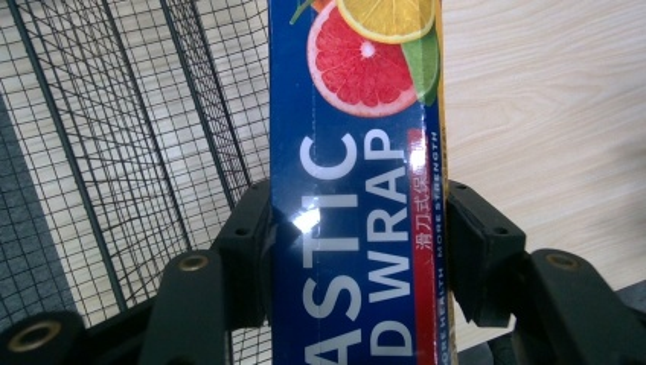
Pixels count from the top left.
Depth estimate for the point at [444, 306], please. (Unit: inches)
Somewhere near 3.1 in.
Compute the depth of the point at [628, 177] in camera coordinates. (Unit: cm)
Estimated at 39.8 cm.
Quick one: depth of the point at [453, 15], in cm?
Somewhere near 35.6 cm.
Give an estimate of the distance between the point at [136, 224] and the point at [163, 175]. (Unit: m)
I'd say 0.053 m.
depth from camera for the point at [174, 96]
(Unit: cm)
Estimated at 31.2 cm.
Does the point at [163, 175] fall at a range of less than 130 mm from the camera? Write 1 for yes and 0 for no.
0
